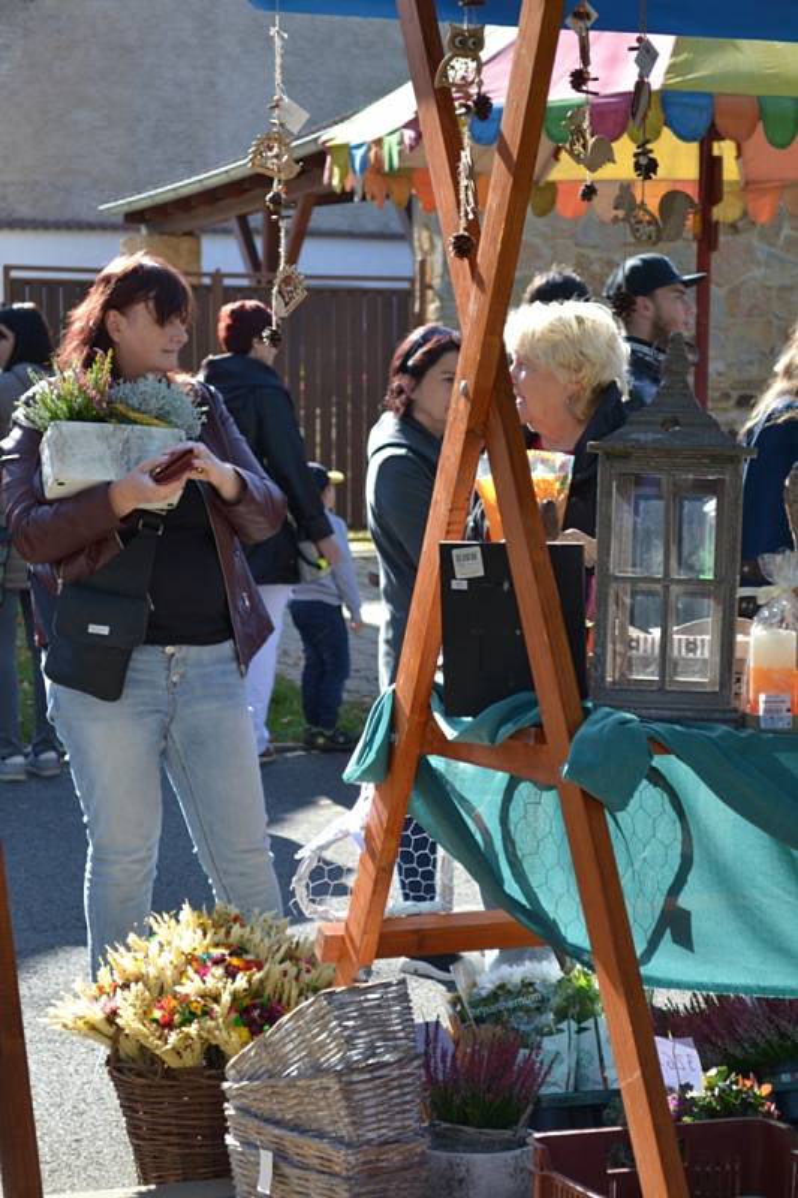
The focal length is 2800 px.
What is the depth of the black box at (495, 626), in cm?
410.3
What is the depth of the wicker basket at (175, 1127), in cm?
484.8
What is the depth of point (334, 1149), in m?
4.30
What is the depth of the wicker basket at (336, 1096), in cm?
430.8
